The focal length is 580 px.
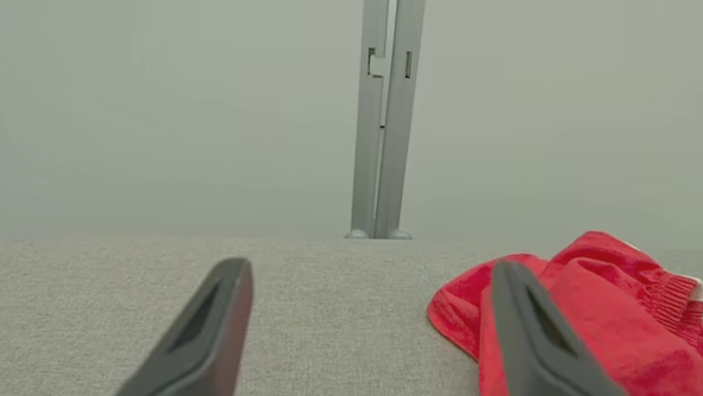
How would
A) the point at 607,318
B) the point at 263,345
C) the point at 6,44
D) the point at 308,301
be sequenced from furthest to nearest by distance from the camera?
the point at 6,44, the point at 308,301, the point at 263,345, the point at 607,318

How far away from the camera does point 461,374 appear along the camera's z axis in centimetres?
34.2

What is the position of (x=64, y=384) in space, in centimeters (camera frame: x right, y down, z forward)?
(-16.3, 10.6, 31.8)

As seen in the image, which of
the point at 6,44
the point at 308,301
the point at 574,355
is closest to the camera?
the point at 574,355

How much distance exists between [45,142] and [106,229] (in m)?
0.14

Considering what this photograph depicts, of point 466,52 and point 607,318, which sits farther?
point 466,52

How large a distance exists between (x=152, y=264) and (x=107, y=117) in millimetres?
406

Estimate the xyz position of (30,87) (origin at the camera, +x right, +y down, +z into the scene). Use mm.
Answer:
(-421, -145, 766)

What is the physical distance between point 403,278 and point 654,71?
1.987 ft

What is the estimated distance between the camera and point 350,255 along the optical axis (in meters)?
0.50

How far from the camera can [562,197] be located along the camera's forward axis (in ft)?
2.96

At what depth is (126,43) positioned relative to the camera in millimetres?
760

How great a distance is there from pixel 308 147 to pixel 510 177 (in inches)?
12.12

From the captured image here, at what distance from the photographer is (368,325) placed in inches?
15.13

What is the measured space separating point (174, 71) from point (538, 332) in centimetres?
76.3

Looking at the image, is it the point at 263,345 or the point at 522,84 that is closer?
the point at 263,345

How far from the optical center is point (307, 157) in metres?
0.84

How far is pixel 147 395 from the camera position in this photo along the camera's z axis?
0.242 feet

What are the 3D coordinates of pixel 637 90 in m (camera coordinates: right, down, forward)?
(0.416, -0.156, 0.853)

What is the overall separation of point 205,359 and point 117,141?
79.1cm

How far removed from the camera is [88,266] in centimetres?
45.7

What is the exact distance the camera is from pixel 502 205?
2.948 ft

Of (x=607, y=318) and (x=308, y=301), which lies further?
(x=308, y=301)
